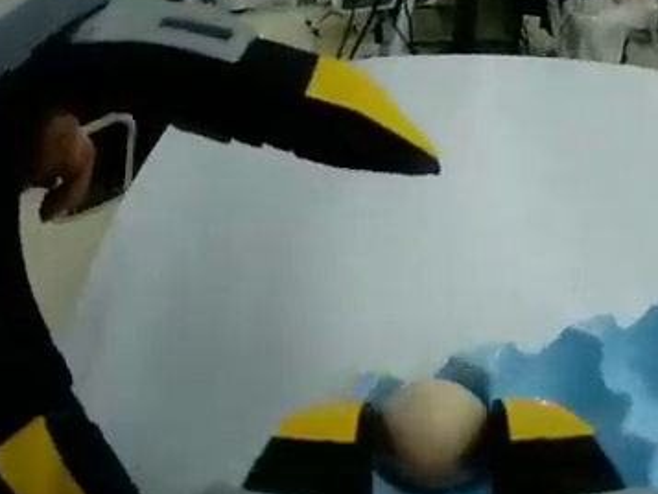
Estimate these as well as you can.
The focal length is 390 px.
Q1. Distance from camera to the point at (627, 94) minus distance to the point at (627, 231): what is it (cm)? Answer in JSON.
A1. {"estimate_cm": 11.6}

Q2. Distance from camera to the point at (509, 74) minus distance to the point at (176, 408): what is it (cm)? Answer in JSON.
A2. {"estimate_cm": 18.0}

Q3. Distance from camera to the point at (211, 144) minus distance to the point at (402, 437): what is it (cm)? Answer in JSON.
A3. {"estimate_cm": 21.7}

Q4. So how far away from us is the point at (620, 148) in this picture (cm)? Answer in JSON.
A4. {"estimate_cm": 24.2}

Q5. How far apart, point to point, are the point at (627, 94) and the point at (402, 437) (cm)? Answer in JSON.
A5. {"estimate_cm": 42.2}

